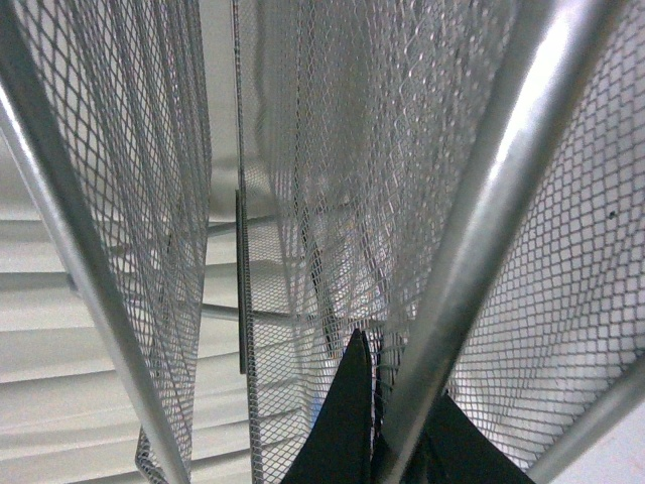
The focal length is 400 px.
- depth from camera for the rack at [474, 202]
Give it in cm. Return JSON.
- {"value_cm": 5.8}
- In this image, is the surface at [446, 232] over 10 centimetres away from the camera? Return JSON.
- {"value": false}
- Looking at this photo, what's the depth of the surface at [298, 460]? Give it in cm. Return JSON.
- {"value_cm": 6.1}
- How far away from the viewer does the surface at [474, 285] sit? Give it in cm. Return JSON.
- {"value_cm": 6.1}
